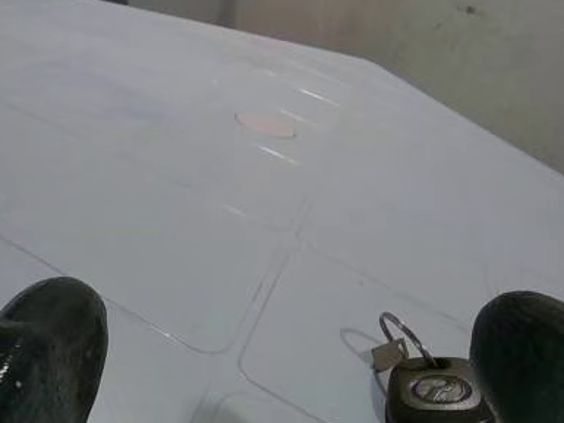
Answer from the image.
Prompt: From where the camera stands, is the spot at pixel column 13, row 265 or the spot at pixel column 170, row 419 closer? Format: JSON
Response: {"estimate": "spot at pixel column 170, row 419"}

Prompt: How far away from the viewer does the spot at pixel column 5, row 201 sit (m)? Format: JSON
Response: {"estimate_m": 0.237}

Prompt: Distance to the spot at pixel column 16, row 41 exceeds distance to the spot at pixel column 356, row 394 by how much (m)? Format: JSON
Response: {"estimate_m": 0.269}

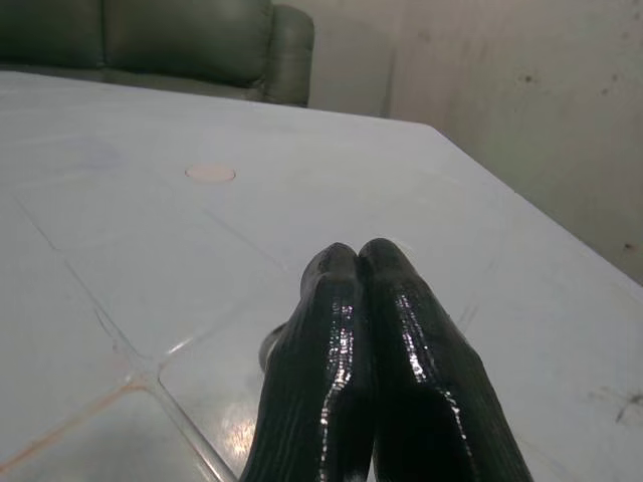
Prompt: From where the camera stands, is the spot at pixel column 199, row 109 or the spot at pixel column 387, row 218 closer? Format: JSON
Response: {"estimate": "spot at pixel column 387, row 218"}

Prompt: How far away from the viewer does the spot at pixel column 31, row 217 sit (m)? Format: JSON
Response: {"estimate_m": 0.294}

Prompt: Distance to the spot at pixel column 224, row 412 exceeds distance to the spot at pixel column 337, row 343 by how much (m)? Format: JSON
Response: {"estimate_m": 0.110}

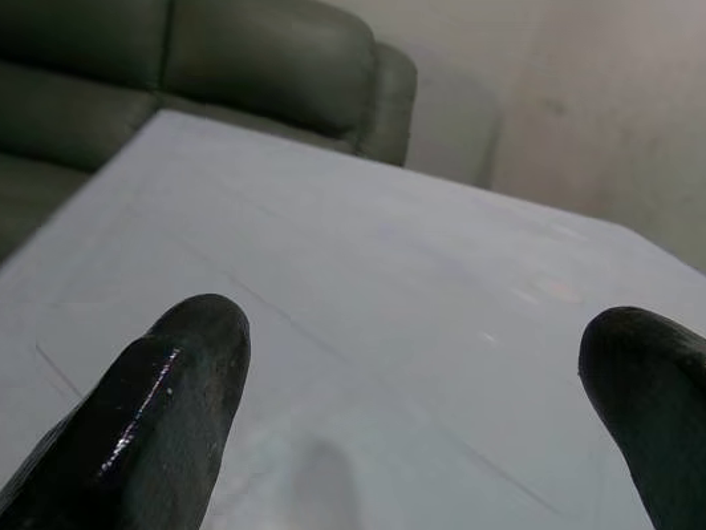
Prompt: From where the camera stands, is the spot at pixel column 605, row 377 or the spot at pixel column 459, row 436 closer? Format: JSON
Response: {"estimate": "spot at pixel column 605, row 377"}

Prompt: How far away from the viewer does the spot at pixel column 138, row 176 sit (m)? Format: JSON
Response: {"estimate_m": 0.441}

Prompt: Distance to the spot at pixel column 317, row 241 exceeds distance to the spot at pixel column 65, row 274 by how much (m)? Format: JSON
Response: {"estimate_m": 0.152}

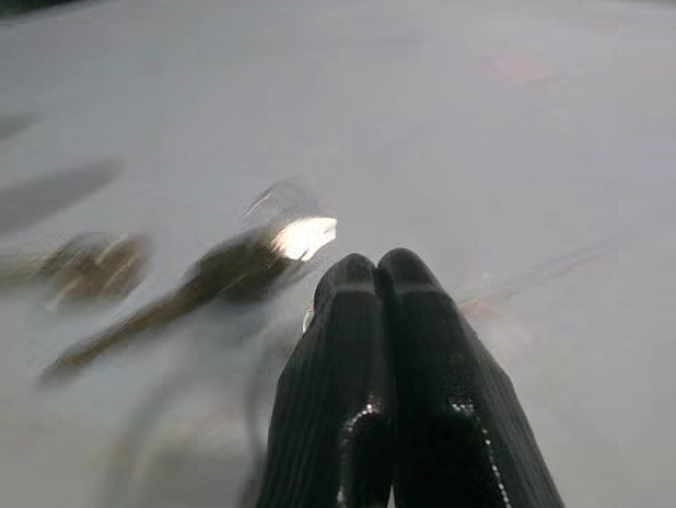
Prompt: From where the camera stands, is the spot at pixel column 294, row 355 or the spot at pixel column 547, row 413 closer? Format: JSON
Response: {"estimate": "spot at pixel column 294, row 355"}

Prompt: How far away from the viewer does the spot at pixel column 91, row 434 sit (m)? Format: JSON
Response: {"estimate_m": 0.113}

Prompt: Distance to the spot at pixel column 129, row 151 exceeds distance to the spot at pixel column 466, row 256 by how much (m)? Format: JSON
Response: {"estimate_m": 0.045}

